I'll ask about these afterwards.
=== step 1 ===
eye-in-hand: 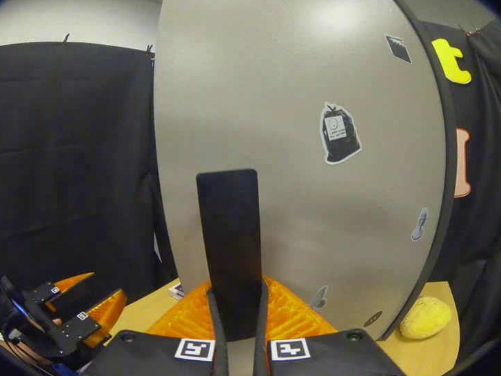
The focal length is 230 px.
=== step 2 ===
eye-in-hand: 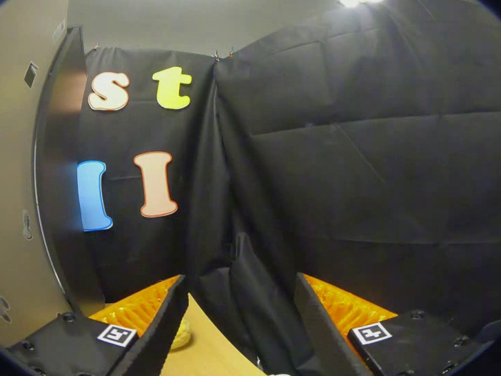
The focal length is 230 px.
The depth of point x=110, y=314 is 8 centimeters.
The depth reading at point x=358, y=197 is 52 centimeters.
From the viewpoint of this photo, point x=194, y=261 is 90 centimeters away.
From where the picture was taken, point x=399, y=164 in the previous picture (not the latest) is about 15 centimeters away.
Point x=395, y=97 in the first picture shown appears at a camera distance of 14 centimeters.
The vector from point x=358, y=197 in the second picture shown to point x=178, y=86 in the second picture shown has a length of 88 centimeters.
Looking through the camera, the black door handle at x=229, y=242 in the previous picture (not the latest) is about 11 centimeters away.
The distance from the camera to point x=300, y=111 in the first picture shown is 14 centimeters.
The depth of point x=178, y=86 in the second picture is 86 centimeters.
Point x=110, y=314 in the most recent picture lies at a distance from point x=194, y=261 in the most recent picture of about 89 centimeters.
